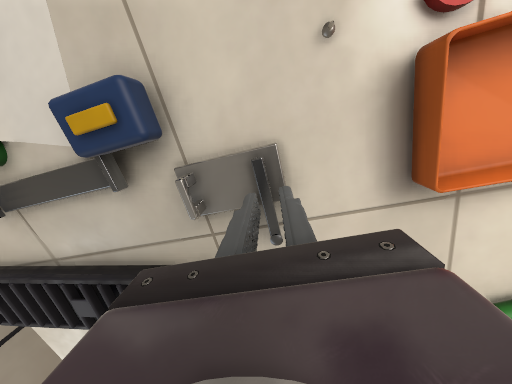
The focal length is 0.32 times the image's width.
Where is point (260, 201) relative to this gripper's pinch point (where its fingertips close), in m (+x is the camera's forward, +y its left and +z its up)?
(0.038, 0.008, -0.003)

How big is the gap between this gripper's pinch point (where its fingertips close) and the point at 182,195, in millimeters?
95

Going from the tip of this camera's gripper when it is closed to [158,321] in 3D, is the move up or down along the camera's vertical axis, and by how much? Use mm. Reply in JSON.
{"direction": "down", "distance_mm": 30}

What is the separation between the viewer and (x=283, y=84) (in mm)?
184

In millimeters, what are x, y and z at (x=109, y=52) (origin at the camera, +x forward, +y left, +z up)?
(191, 155, 147)

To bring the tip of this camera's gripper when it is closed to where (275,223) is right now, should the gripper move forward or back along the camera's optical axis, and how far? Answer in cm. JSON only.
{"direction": "forward", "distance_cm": 3.5}

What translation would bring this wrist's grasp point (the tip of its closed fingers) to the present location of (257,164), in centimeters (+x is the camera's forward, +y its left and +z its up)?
(1.2, 1.2, 3.9)

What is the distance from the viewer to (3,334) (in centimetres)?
152.6

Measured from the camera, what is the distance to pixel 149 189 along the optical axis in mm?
245

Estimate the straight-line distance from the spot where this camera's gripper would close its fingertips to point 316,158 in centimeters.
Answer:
7.5

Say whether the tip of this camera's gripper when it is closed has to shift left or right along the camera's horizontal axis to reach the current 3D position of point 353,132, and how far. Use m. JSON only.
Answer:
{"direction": "right", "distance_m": 0.090}

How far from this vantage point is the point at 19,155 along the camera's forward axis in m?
0.248

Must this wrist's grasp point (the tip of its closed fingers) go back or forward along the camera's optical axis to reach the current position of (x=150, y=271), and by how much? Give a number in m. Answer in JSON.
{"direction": "back", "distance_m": 0.104}

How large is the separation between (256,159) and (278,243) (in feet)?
0.352

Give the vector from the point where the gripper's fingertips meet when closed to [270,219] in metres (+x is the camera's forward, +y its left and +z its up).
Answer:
(0.034, -0.004, -0.025)

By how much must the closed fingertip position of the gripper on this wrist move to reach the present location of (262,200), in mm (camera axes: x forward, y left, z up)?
(26, 6, -1)

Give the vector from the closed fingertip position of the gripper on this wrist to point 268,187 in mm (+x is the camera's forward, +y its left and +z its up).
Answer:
(20, 0, 14)

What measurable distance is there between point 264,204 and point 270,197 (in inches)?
0.45

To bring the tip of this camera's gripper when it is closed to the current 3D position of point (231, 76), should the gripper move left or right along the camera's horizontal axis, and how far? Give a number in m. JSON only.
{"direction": "left", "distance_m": 0.039}
